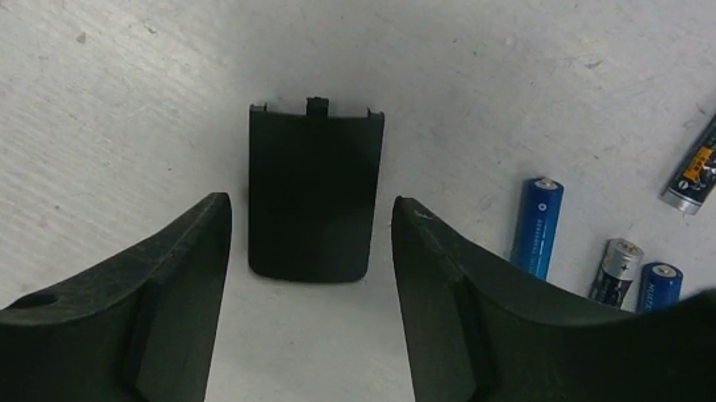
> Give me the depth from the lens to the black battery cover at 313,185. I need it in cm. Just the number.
13.6
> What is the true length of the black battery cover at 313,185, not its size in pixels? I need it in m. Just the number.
0.057
